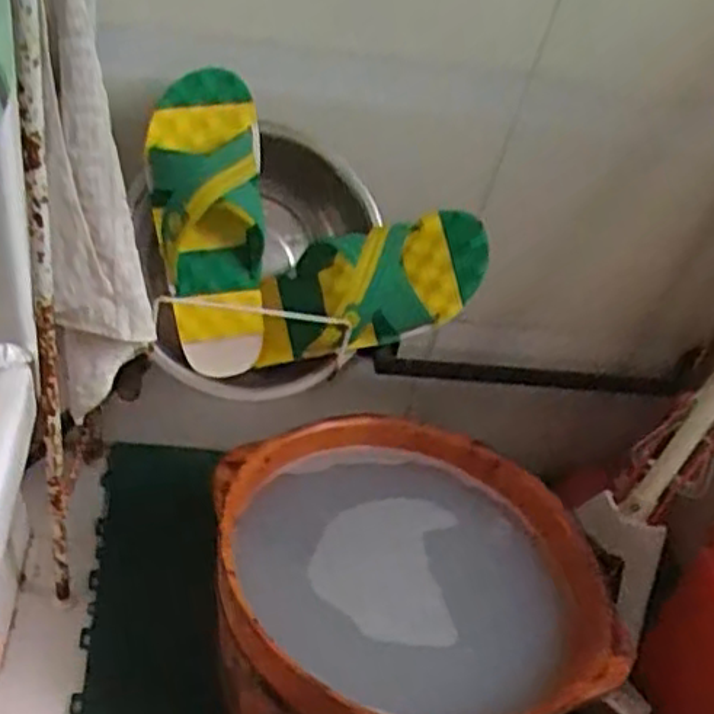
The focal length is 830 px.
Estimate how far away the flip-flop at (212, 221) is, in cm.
77.6
